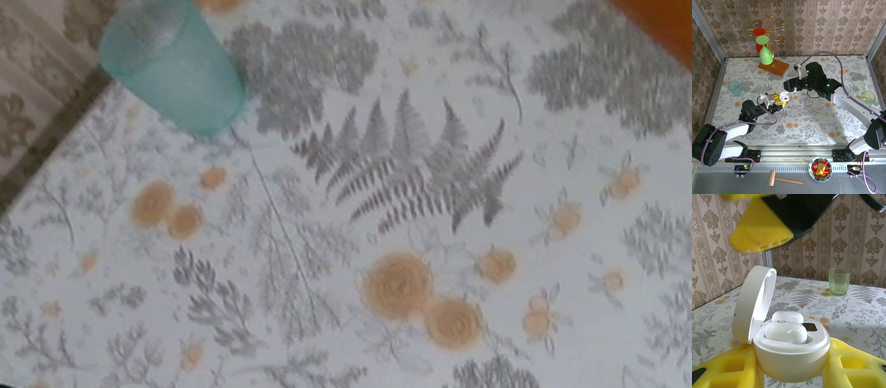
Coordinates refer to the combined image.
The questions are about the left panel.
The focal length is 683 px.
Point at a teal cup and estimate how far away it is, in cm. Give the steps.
Pixel: (175, 62)
Opposite edges: (121, 7), (233, 119)
Span in pixels = √((233 - 121)² + (119 - 7)²) = 158 px
True span ≈ 11.4 cm
Depth = focal length · true span / span in pixels = 683 · 11.4 / 158 = 49.3 cm
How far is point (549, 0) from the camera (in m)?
0.44
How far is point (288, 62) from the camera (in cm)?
53.0
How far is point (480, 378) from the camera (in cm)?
34.8
